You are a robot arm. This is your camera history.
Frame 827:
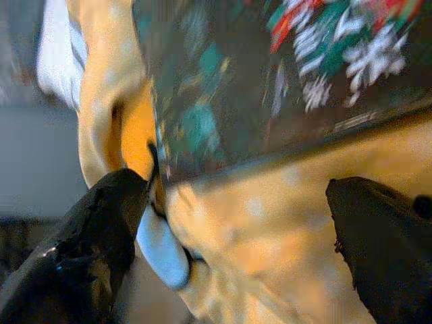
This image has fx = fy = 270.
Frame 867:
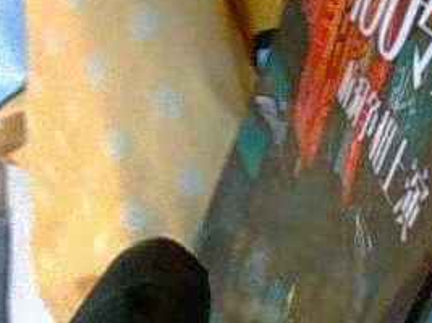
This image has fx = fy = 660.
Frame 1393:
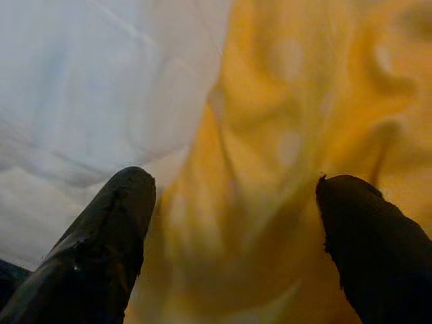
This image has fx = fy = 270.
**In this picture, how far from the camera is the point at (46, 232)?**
14.8 cm

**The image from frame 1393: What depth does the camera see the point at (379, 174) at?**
9.7 cm

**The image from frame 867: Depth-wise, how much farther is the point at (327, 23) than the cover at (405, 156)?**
6.2 cm

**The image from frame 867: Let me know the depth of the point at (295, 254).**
12.1 cm

